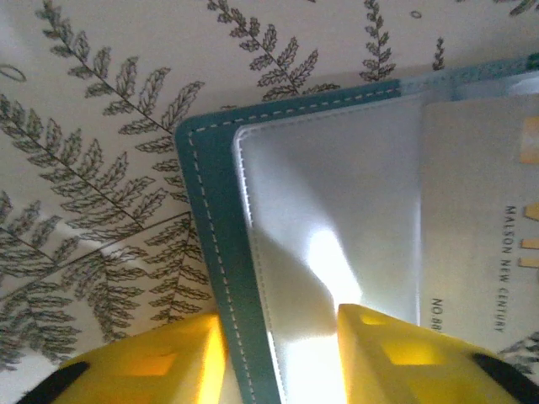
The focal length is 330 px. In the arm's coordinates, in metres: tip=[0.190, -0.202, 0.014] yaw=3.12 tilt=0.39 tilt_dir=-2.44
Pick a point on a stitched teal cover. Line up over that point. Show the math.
Stitched teal cover: at (205, 138)
Where the gripper would land: (278, 322)
Offset right in the picture ≈ -0.018 m
Offset up in the picture ≈ 0.053 m
Picture right, in the arm's axes = (cos(yaw), sin(yaw)) = (cos(3.12), sin(3.12)) = (-1.000, 0.022)
Picture up, in the arm's axes = (-sin(yaw), cos(yaw)) = (-0.022, -1.000)
Move = offset right * picture right + offset up * picture up = -0.018 * (-1.000, 0.022) + 0.053 * (-0.022, -1.000) = (0.017, -0.053) m
Goal = tip + move = (0.190, -0.202) + (0.017, -0.053) = (0.207, -0.255) m
Length of the move = sqrt(0.017^2 + (-0.053)^2) = 0.056 m
Already lined up (within 0.02 m)? 0.056 >= 0.02, so no
